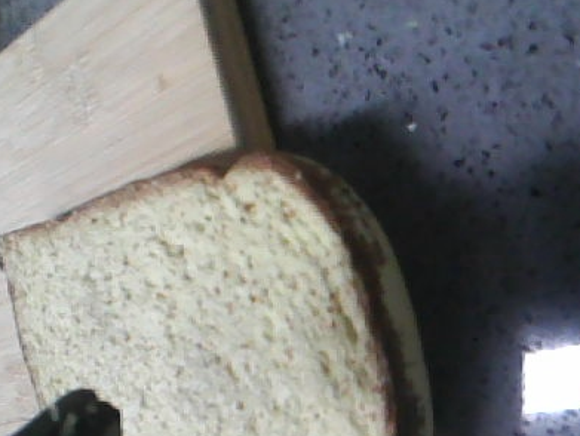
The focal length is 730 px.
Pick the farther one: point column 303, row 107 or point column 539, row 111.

point column 303, row 107

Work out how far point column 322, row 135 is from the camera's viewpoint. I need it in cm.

20.2 centimeters

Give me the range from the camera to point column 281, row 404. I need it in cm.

17.3 centimeters

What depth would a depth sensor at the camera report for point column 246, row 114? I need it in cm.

20.6 centimeters

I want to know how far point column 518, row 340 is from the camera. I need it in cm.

16.9 centimeters

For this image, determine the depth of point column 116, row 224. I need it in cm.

20.8 centimeters

